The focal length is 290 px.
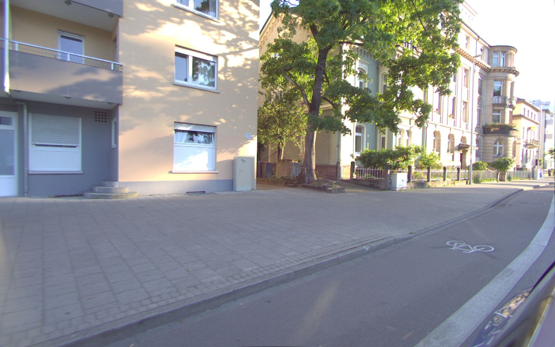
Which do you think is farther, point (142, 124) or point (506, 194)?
point (506, 194)

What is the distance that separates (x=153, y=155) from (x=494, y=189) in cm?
1981

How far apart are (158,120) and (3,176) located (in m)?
4.96

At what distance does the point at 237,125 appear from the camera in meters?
12.3

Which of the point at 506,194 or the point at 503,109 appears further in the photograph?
the point at 503,109

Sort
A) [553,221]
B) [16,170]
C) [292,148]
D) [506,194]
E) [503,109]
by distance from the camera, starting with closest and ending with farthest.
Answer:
[553,221] < [16,170] < [506,194] < [292,148] < [503,109]

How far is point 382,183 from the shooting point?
16.2 meters

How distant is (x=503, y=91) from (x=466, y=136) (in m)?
10.1

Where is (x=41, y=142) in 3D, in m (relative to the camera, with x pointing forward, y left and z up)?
(9.48, 7.66, 0.87)

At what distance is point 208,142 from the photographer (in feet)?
39.5

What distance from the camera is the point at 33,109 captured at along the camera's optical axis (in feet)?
30.5

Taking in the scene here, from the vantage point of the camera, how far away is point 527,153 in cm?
5064

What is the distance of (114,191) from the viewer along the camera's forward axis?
9.27 metres

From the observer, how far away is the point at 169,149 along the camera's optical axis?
10.6 m

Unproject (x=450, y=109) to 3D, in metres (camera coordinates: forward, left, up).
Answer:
(29.63, -18.28, 6.06)

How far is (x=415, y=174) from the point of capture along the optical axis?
2171 cm

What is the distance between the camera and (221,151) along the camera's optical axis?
12.0 m

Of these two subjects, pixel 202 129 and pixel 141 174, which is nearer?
pixel 141 174

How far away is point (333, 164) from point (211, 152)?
31.3ft

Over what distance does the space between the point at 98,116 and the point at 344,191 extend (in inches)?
416

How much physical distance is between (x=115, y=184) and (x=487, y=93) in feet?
142

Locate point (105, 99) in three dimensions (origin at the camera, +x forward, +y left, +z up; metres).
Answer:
(9.14, 5.35, 2.16)

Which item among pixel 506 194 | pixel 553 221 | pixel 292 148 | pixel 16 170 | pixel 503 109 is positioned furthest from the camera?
pixel 503 109
